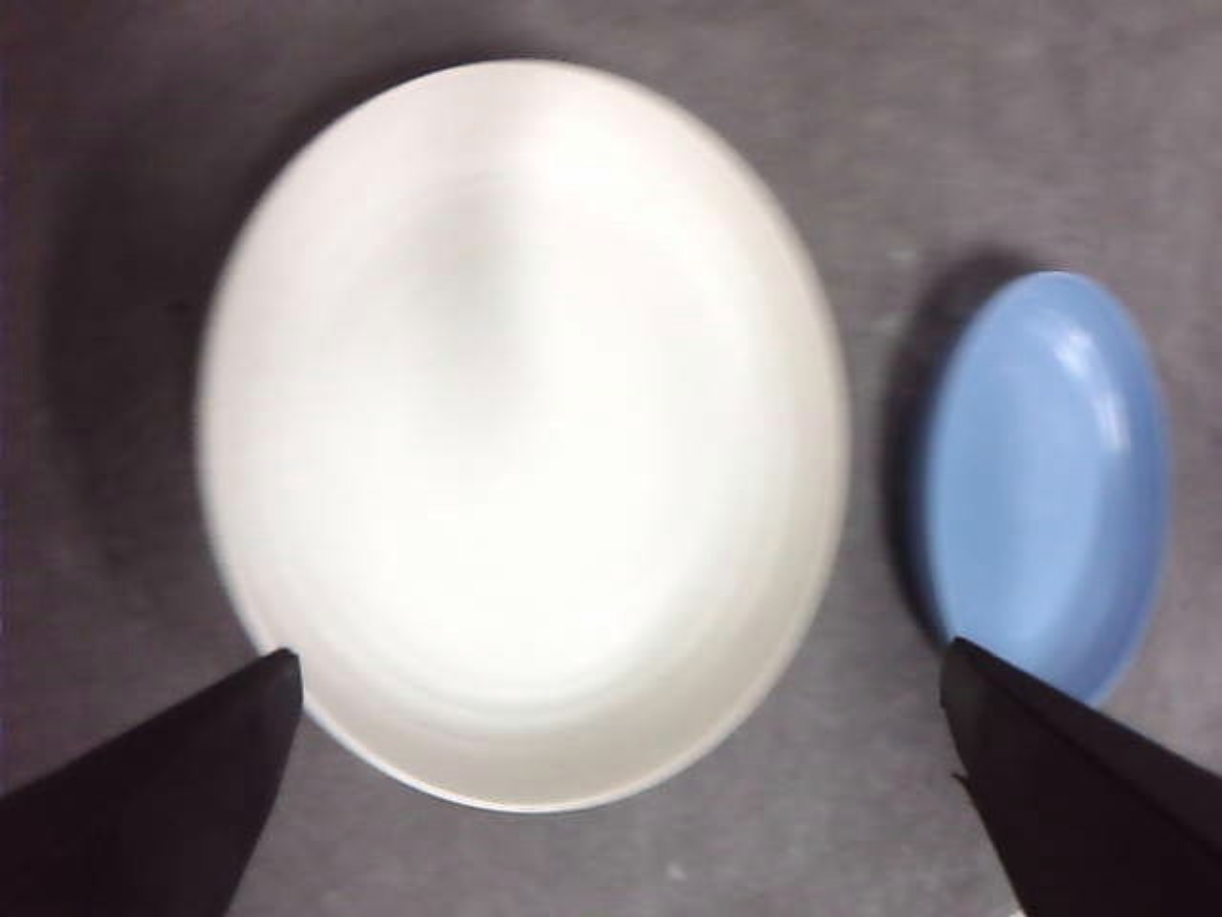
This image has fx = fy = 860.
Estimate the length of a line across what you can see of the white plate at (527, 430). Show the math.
Actual span ≈ 19.6 cm
Edges: (523, 62), (523, 810)
Span in the image = 810 - 62 = 748 px
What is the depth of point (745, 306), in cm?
29.6
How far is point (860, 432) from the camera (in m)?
0.343
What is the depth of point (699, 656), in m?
0.286
